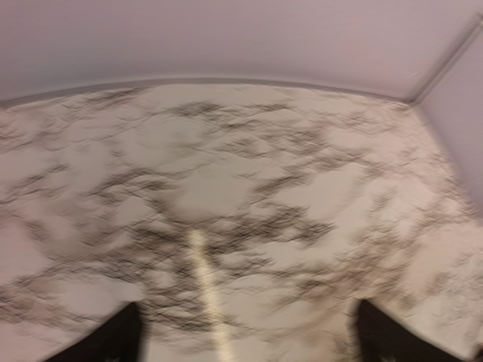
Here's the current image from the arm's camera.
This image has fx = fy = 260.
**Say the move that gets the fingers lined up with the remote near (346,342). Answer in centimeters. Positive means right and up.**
[+13.7, -22.8]

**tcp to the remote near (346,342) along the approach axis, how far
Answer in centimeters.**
11.4

